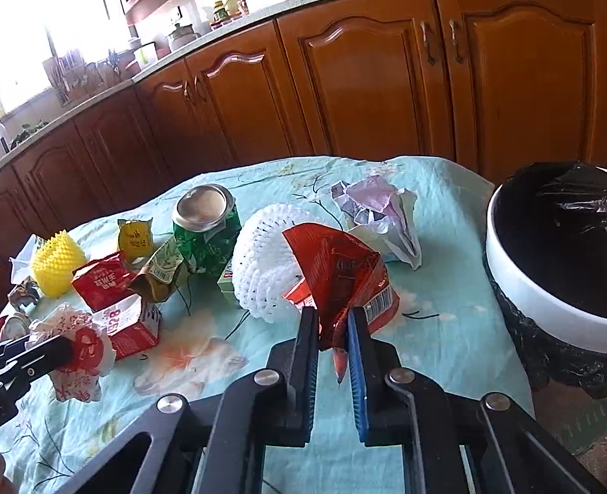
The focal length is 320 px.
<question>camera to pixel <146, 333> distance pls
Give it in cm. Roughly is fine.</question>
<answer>Roughly 25 cm</answer>
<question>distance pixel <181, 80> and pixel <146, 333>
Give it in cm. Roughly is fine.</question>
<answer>Roughly 117 cm</answer>
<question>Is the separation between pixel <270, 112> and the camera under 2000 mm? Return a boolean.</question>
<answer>True</answer>
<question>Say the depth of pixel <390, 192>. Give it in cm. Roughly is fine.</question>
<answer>Roughly 23 cm</answer>
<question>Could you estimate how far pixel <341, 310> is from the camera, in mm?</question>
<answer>Roughly 134 mm</answer>
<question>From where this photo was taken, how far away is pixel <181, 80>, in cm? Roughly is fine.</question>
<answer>Roughly 108 cm</answer>
